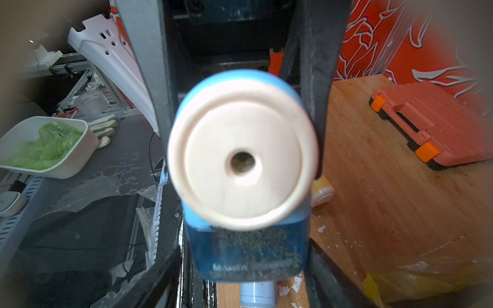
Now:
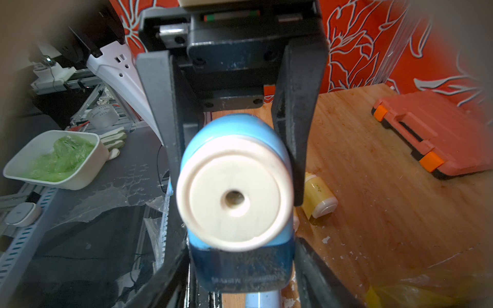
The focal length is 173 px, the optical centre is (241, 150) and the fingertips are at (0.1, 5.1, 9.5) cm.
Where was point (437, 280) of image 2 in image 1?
[435, 266]
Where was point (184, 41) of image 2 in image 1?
out of view
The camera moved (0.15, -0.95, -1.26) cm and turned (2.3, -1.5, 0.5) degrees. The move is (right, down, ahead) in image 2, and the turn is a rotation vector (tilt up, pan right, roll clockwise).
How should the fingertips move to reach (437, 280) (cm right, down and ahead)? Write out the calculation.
Same point in image 1: (435, 266)
Lens distortion: small
With the camera's turn undone = (435, 266) rotated by (-2.3, 1.5, -0.5) degrees = (453, 278)
Parallax in x = 453 − 437 = 16 px
Pixels from centre = 453 − 241 = 212 px
Depth = (focal length × move right − pixels from centre × move ahead) / parallax = (173 × 0.15 − 212 × (-1.26)) / 16 = (25.95 − (-267.12)) / 16 = 293.07 / 16 = 18.3 cm
Right of the camera ≈ 20.8 cm
Down from the camera ≈ 12.9 cm
From the fingertips = (right, down, depth) − fingertips = (20.8, 12.9, 18.3) − (0.1, 5.1, 9.5) = (20.7, 7.8, 8.8) cm
If I closed now, would that point be between the fingertips? no
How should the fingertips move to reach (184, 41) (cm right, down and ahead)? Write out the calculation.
Same point in image 1: out of view, so can't triangulate
Estimated depth ≈ 10.2 cm
Right of the camera ≈ -3.3 cm
Down from the camera ≈ -6.0 cm
From the fingertips = (right, down, depth) − fingertips = (-3.3, -6.0, 10.2) − (0.1, 5.1, 9.5) = (-3.4, -11.1, 0.7) cm
If I closed now, would that point be between the fingertips? no
